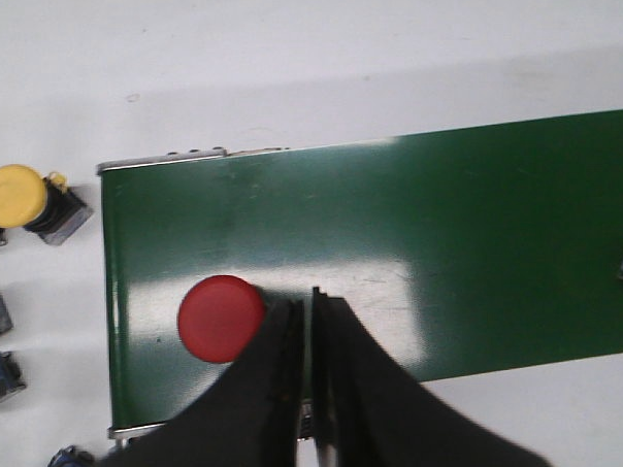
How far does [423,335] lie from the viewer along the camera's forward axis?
0.297m

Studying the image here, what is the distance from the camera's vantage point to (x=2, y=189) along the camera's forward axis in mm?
296

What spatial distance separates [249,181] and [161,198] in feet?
0.174

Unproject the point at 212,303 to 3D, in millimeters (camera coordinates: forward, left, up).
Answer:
(259, 50, -36)

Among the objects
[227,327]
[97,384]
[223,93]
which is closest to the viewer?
[227,327]

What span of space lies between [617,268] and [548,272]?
0.041 m

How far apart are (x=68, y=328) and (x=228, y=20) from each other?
259 mm

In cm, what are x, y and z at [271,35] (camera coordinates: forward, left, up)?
(39.3, 3.1, 15.6)

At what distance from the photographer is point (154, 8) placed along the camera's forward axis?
392mm

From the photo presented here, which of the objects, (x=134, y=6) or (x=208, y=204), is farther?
(x=134, y=6)

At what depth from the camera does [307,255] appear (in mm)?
302

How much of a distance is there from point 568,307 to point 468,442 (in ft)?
0.894

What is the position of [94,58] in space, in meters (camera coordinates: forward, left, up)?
(0.385, 0.167, 0.135)

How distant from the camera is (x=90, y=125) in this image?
377 millimetres

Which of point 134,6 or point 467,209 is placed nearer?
point 467,209

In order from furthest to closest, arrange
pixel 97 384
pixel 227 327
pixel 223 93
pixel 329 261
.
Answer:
pixel 223 93 > pixel 97 384 > pixel 329 261 > pixel 227 327

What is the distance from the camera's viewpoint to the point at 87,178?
37.1 cm

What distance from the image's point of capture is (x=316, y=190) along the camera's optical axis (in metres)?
0.307

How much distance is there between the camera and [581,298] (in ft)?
0.992

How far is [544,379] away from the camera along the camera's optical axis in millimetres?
366

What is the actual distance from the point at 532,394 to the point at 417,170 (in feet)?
0.606

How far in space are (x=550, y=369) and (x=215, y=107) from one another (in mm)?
310

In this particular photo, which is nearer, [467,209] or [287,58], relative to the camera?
[467,209]
